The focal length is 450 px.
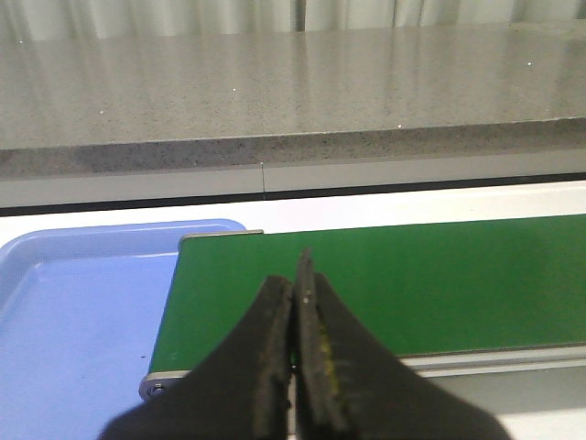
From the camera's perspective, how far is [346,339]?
0.248 ft

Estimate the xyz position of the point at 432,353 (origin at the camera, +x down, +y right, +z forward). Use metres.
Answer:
(0.103, 0.093, 0.304)

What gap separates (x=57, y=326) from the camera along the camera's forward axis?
419mm

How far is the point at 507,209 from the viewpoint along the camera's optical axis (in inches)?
22.27

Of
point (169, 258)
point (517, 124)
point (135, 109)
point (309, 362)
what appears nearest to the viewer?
point (309, 362)

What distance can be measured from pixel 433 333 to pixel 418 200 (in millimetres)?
297

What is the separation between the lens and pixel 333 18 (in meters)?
1.047

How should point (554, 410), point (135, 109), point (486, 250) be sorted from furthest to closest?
point (135, 109)
point (486, 250)
point (554, 410)

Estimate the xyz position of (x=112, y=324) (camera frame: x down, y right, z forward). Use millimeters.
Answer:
(116, -169, 420)

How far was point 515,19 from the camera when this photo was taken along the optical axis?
1.079 meters

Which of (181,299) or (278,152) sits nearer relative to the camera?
(181,299)

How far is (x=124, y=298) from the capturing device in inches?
17.66

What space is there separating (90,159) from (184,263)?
9.73 inches

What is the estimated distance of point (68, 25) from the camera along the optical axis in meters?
1.005

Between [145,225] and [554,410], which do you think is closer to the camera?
[554,410]

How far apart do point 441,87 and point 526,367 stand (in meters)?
0.484

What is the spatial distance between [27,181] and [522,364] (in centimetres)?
56.8

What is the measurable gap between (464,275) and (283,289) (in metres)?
0.307

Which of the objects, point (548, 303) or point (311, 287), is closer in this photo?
point (311, 287)

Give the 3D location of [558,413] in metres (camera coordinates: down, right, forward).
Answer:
(0.157, 0.194, 0.331)

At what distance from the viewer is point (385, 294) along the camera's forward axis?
352 millimetres

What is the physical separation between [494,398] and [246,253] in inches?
8.99

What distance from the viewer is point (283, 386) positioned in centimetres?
7.2
